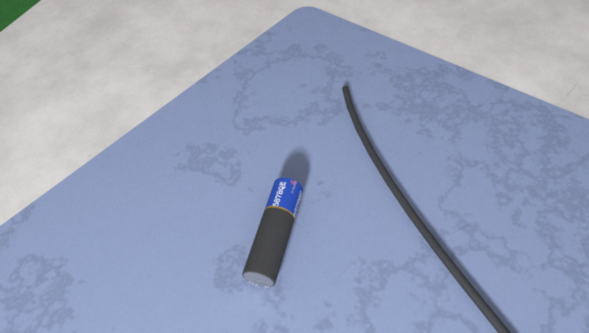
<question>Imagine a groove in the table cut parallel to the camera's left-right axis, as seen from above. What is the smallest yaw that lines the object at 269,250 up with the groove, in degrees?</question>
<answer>75 deg</answer>
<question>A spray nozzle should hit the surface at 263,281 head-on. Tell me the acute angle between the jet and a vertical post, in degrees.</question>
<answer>90 deg</answer>
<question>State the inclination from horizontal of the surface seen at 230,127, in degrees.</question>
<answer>0 deg</answer>
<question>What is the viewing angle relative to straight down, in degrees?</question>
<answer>38 deg</answer>
